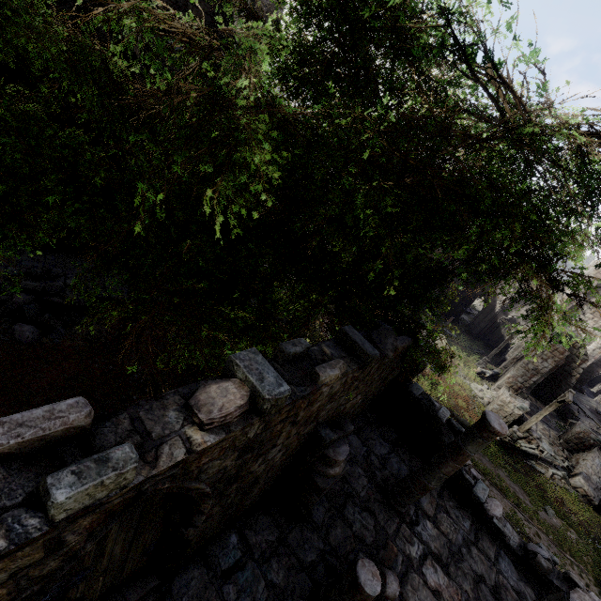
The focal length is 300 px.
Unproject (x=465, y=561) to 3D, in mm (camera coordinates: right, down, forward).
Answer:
(4567, 7222, 8328)

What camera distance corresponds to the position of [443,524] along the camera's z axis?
8969 millimetres

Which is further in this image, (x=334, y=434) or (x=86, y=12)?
(x=86, y=12)

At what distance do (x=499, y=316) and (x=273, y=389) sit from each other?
39.7 metres

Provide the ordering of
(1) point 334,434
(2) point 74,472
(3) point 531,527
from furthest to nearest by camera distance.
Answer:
(3) point 531,527, (1) point 334,434, (2) point 74,472

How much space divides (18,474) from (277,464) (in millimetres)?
4389

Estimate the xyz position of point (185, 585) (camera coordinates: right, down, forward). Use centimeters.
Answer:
(-207, 512, 539)

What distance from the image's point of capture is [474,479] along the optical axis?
33.2ft

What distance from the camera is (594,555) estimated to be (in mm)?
13523

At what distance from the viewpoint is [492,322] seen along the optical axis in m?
35.8

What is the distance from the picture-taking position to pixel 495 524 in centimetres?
944

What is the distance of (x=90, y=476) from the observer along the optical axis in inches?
81.1

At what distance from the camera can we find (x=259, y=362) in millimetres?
3797

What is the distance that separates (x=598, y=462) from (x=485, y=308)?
65.1 ft

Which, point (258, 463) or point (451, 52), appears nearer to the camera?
point (451, 52)

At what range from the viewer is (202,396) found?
3.14 metres

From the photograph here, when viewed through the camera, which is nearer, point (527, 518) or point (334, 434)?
point (334, 434)

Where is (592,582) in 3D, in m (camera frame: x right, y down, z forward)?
(11.83, 11.45, 12.20)

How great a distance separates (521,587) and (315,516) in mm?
6512

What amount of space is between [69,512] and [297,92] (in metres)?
7.60

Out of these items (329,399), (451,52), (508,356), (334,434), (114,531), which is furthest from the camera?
(508,356)

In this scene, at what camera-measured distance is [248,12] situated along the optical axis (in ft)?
22.0

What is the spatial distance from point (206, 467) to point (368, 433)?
839 centimetres
